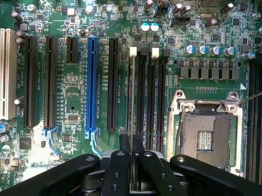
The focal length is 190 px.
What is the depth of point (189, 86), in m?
0.191
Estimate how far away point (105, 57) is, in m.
0.191
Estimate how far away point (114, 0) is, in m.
0.190
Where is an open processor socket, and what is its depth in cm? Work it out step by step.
Position in the image: (207, 138)
Edge pixels: (167, 132), (242, 133)
Apparent span = sqrt((242 - 167)^2 + (133 - 132)^2) = 75 px
Physical span: about 7.7 cm
Distance from the camera = focal length * physical span / apparent span = 190 * 7.7 / 75 = 19.5 cm
